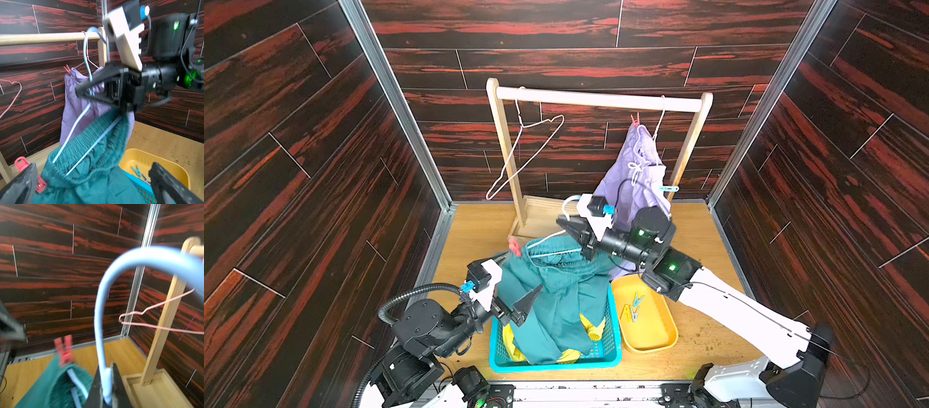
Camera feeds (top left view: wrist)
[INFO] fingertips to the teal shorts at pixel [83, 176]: Left 15 mm, down 118 mm, forward 67 mm.
